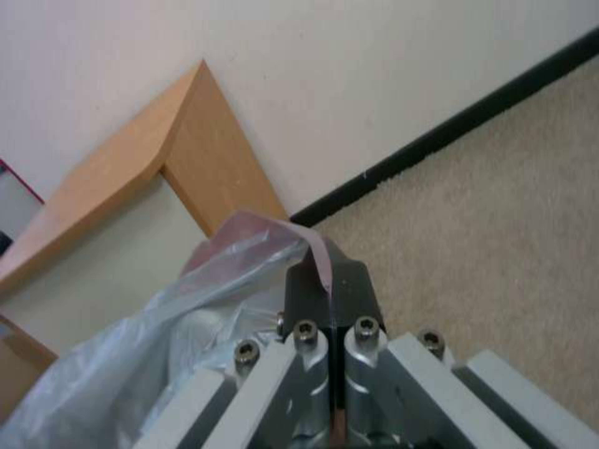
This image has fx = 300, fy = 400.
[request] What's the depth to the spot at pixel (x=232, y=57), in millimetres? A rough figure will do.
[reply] About 657 millimetres from the camera.
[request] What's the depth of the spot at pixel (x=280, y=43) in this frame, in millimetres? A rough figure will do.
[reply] 652 millimetres from the camera.
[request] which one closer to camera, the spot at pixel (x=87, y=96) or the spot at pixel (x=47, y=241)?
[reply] I'd say the spot at pixel (x=47, y=241).
